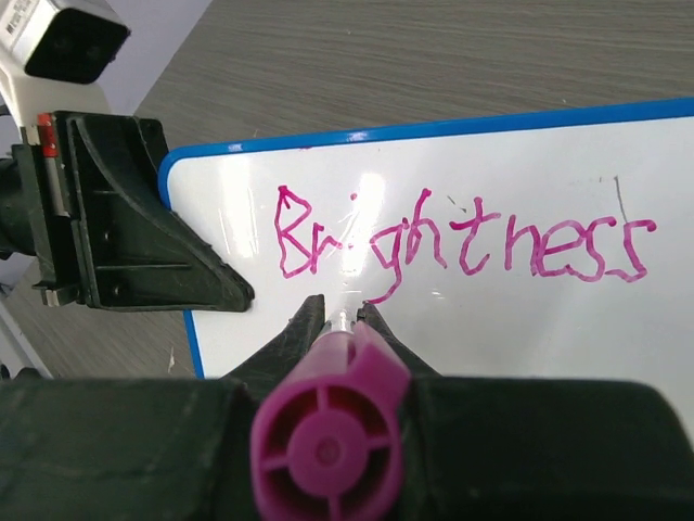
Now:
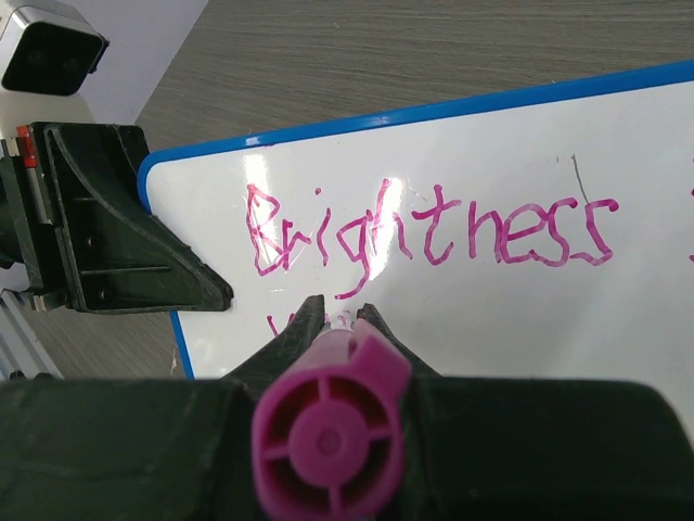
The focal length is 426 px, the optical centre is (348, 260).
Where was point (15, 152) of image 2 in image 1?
[35, 141]
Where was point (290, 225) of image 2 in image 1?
[321, 228]
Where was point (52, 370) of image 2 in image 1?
[38, 366]
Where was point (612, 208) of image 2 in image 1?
[649, 229]
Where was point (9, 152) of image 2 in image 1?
[28, 140]
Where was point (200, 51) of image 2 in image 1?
[204, 47]
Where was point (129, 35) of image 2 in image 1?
[131, 26]
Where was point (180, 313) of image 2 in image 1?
[195, 312]
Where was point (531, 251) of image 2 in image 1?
[567, 265]
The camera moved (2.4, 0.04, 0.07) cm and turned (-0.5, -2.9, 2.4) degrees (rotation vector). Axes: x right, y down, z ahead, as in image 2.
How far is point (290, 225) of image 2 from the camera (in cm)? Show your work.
In image 1: (321, 228)
Lens distortion: small
Corrected for the turn = (321, 228) rotated by (0.5, 2.9, -2.4) degrees = (341, 225)
Shift in x = 341 - 290 = 51 px
Pixels from centre = 341 - 348 = -7 px
Depth = (focal length * move right - pixels from centre * move ahead) / shift = (426 * 2.4 - (-7) * 0.07) / 51 = (1022.4 - (-0.49)) / 51 = 1022.89 / 51 = 20.1 cm
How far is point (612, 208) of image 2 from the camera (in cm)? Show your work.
In image 1: (649, 229)
Lens distortion: small
Corrected for the turn = (649, 229) rotated by (0.5, 2.9, -2.4) degrees = (681, 210)
Shift in x = 681 - 612 = 69 px
Pixels from centre = 681 - 348 = 333 px
Depth = (focal length * move right - pixels from centre * move ahead) / shift = (426 * 2.4 - 333 * 0.07) / 69 = (1022.4 - 23.31) / 69 = 999.09 / 69 = 14.5 cm
